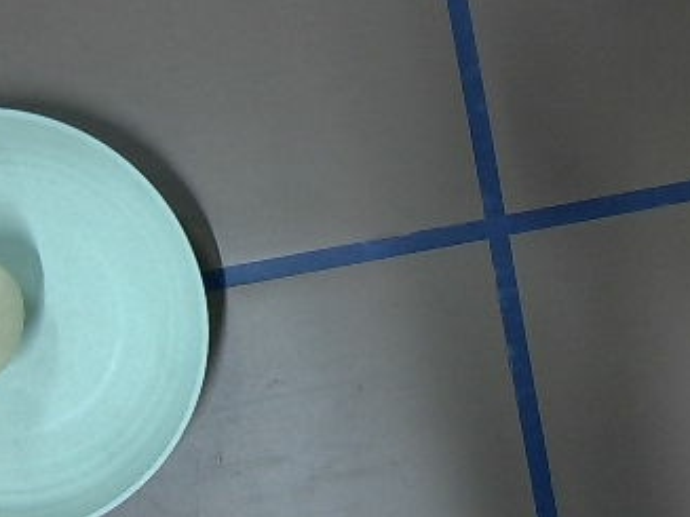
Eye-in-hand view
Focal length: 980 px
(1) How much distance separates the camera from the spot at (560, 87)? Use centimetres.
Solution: 46.4 centimetres.
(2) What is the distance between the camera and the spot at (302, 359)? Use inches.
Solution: 18.9 inches.
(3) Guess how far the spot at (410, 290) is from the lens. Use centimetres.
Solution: 47.5 centimetres.
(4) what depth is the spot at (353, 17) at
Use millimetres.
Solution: 464 millimetres.
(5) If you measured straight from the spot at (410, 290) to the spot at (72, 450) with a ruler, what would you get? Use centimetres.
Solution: 18.1 centimetres.
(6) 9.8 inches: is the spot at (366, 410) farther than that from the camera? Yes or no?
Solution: Yes.
